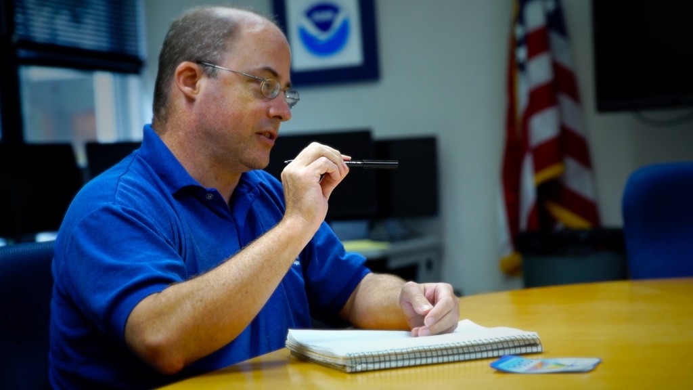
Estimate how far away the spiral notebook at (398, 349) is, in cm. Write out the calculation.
Opposite edges: (290, 353), (539, 336)
True size ≈ 36.7 cm
Size in the image = sqrt((539 - 290)^2 + (353 - 336)^2) = 250 px
Focal length ≈ 760 px
Depth = focal length * true size / size in the image = 760 * 36.7 / 250 = 111.6 cm
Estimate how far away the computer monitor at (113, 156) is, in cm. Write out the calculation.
Opposite edges: (84, 145), (140, 144)
True size ≈ 26.5 cm
Size in the image = sqrt((140 - 84)^2 + (145 - 144)^2) = 56 px
Depth = focal length * true size / size in the image = 760 * 26.5 / 56 = 359.6 cm
